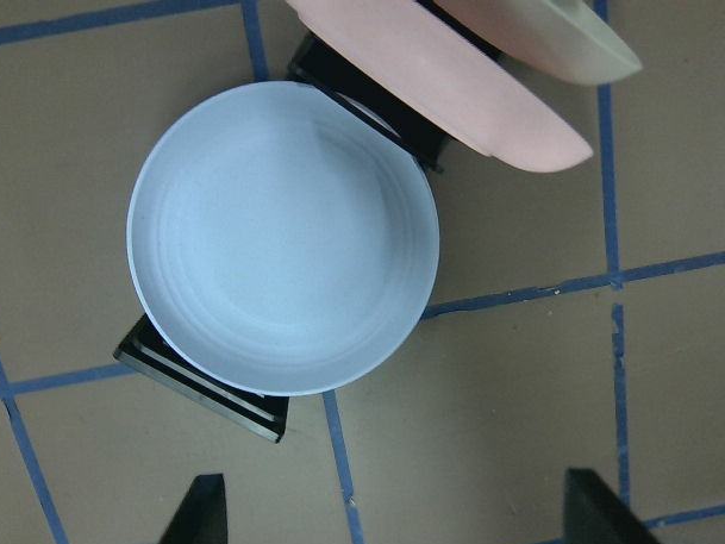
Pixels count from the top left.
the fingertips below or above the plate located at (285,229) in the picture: Below.
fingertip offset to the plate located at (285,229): Left 0.06 m / up 0.07 m / forward 0.24 m.
